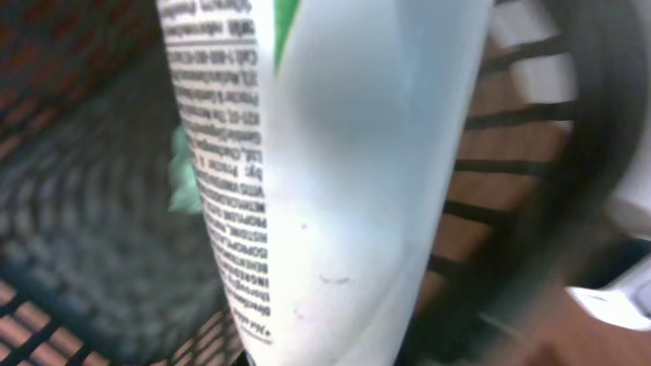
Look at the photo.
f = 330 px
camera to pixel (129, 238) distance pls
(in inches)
roughly 12.6 in
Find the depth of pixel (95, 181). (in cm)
roughly 31.0 cm
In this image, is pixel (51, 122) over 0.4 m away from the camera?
no
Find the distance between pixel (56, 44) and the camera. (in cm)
roughly 23.0 cm
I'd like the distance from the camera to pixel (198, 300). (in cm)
roughly 34.0 cm
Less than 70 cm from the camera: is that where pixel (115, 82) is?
yes
